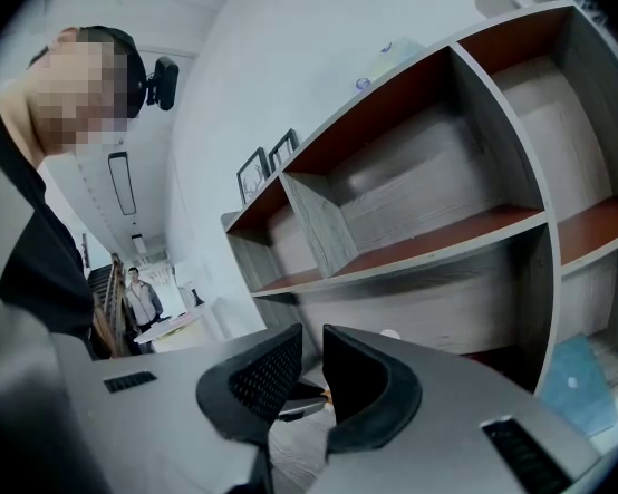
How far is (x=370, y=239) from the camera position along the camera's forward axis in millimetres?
348

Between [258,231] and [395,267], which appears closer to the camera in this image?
[395,267]

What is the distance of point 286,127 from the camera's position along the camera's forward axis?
16.13 inches

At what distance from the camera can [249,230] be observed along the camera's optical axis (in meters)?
0.547

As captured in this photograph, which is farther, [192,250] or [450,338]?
[192,250]

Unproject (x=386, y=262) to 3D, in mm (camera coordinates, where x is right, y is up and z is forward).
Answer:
(106, -22, 219)

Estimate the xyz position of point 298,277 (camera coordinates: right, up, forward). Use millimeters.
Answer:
(-28, -79, 434)

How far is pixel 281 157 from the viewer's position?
1.390ft

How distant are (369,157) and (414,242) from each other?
7.35 inches

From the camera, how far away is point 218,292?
1176 millimetres

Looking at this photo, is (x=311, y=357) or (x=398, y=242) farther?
(x=311, y=357)

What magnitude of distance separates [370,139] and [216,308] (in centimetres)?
160.4

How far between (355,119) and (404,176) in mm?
139

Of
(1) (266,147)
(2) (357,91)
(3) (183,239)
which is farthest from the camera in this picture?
(3) (183,239)

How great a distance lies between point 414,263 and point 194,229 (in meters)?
1.449

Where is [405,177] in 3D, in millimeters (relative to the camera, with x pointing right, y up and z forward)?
(177, 127, 271)

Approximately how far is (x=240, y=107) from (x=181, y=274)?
1.197 meters

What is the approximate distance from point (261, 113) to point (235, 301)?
97.0 centimetres

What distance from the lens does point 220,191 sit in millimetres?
742

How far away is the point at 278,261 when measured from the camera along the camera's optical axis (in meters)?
0.568

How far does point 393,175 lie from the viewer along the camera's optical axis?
28.4 cm

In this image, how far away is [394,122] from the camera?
236 millimetres

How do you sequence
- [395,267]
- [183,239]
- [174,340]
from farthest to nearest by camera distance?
1. [183,239]
2. [174,340]
3. [395,267]
